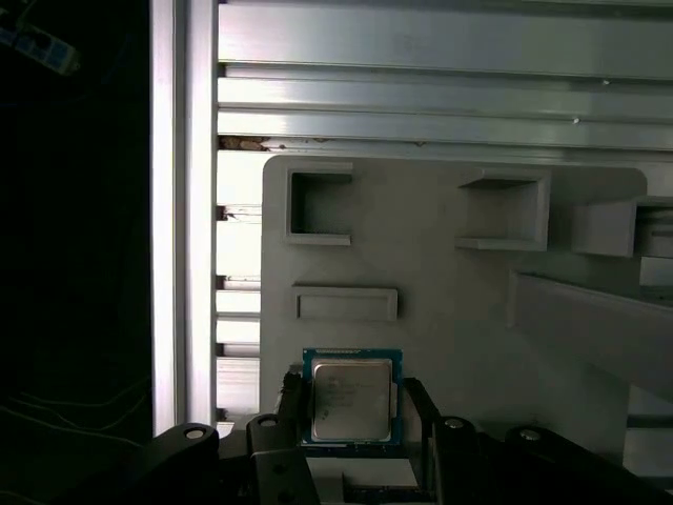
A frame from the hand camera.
Q1. How far into the scene is the point at x=481, y=129, counting from the camera?
A1. 23.6 centimetres

Q2. The tray at x=442, y=306 from the cpu at x=351, y=391, distance?
A2. 9.8 centimetres

Q3. Please report the distance between the lens and the tray at x=442, y=306.
A3. 23.6 centimetres

Q4. What is the depth value of the cpu at x=351, y=391?
A4. 15.8 centimetres

